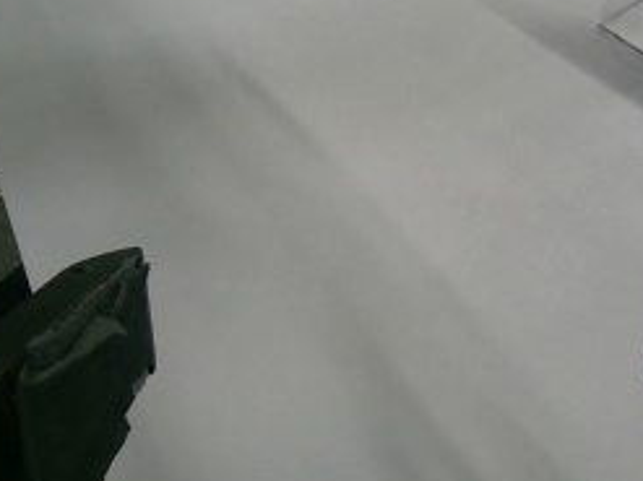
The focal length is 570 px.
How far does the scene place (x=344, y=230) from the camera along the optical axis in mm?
224

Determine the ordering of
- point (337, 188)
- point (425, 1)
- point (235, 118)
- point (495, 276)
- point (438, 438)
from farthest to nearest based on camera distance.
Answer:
point (425, 1) > point (235, 118) > point (337, 188) > point (495, 276) > point (438, 438)

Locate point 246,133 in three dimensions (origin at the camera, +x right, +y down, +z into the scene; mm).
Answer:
(-34, -49, 262)

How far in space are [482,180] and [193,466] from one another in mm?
150

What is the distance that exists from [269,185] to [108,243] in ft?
0.234

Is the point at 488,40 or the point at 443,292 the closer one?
the point at 443,292

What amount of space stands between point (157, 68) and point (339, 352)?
0.186m

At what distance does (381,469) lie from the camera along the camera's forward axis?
0.173 meters

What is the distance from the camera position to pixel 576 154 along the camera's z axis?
0.226 metres

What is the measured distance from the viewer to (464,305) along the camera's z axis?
19.8 centimetres

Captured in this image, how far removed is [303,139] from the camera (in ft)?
0.835

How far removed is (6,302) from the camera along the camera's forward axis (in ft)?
1.137

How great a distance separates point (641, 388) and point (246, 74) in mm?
220

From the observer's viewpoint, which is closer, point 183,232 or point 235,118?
point 183,232

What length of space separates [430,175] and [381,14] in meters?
0.111

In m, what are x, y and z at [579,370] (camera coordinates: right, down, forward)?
(0.084, 0.042, 0.179)

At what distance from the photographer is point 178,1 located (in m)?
0.327

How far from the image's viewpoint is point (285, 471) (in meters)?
0.178

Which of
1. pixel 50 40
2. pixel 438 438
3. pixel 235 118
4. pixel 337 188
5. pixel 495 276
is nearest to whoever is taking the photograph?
pixel 438 438

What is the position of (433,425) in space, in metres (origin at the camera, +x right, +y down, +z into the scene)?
(0.036, 0.059, 0.178)

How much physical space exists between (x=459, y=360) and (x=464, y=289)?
0.027m

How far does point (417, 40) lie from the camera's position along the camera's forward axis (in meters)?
0.279

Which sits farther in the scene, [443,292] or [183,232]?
[183,232]
